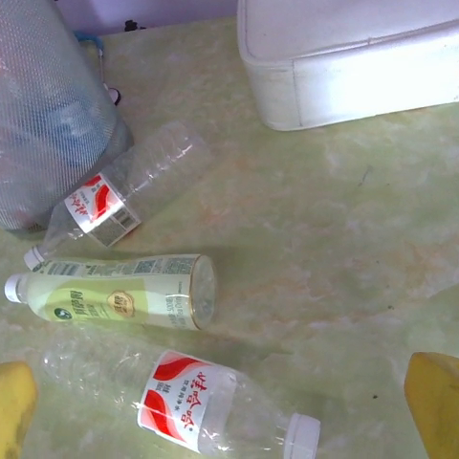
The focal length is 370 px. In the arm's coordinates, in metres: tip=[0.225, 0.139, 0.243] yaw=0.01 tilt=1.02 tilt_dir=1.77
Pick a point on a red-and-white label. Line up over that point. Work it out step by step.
Red-and-white label: pixel (181, 384)
Spot straight below the gripper: (304, 427)
Gap right in the image ≈ -0.080 m
Gap up in the image ≈ 0.029 m
Image right, in the arm's axes = (cos(yaw), sin(yaw)) = (cos(0.01), sin(0.01)) = (1.000, 0.010)
Image up, in the arm's axes = (-sin(yaw), cos(yaw)) = (-0.010, 1.000)
Move = gap right × image right + gap up × image up = -0.080 × (1.000, 0.010) + 0.029 × (-0.010, 1.000) = (-0.080, 0.028) m
New position = tip + move = (0.225, 0.139) + (-0.080, 0.028) = (0.145, 0.167) m
Distance to move = √((-0.080)² + 0.028²) = 0.085 m
Lined up already (within 0.02 m)? 0.085 ≥ 0.02, so no
